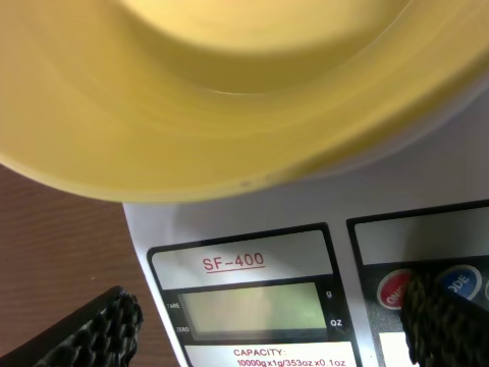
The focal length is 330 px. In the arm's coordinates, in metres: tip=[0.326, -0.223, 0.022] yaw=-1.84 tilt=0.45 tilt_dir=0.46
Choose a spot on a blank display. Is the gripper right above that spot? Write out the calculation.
Blank display: at (257, 312)
Spot straight below the gripper: (278, 284)
Offset right in the image ≈ -0.008 m
Offset up in the image ≈ -0.012 m
Image right, in the arm's axes = (cos(yaw), sin(yaw)) = (cos(-1.84), sin(-1.84)) = (-0.266, -0.964)
Image up, in the arm's axes = (-sin(yaw), cos(yaw)) = (0.964, -0.266)
Move = offset right × image right + offset up × image up = -0.008 × (-0.266, -0.964) + (-0.012) × (0.964, -0.266) = (-0.009, 0.011) m
Goal = tip + move = (0.326, -0.223) + (-0.009, 0.011) = (0.317, -0.212) m
Length of the move = √((-0.009)² + 0.011²) = 0.014 m
Lined up (within 0.02 m)? 0.014 < 0.02, so yes
